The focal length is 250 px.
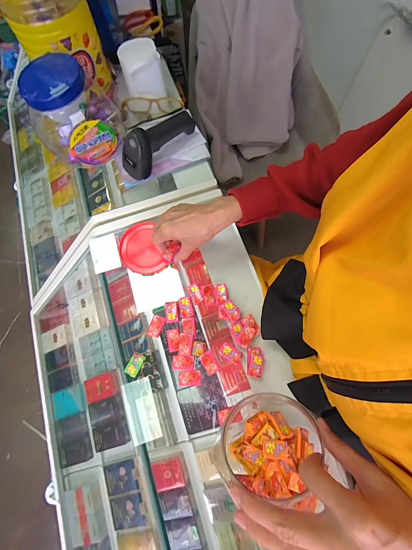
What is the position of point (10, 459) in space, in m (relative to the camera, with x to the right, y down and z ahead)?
(-0.853, 0.806, 1.093)

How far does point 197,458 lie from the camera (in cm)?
52.4

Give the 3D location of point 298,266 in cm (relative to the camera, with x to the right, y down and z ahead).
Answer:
(14.8, -1.3, 40.0)

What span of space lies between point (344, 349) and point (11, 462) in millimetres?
1507

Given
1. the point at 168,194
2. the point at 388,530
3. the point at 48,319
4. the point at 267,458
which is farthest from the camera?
the point at 48,319

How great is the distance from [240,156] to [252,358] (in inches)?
35.81

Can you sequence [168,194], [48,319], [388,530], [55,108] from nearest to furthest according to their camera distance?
[388,530]
[55,108]
[168,194]
[48,319]

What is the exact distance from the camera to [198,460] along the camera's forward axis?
522mm

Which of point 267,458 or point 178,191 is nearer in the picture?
point 267,458

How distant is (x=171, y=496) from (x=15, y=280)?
132.9 centimetres

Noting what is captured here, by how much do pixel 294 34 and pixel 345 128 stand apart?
0.625m

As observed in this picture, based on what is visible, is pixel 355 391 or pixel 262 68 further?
pixel 262 68

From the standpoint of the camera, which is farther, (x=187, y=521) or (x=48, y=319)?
(x=48, y=319)

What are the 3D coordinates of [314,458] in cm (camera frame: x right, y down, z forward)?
(9.9, 16.7, 22.8)

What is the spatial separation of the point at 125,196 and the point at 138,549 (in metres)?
0.831

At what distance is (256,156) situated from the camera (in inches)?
41.90

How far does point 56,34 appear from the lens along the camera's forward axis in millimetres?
414

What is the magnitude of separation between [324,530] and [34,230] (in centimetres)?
94.6

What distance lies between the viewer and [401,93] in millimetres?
1073

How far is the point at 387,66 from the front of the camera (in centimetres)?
103.5

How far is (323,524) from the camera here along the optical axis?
0.192m

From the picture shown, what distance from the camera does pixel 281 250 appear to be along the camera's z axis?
1.381 meters

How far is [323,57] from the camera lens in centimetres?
133.0
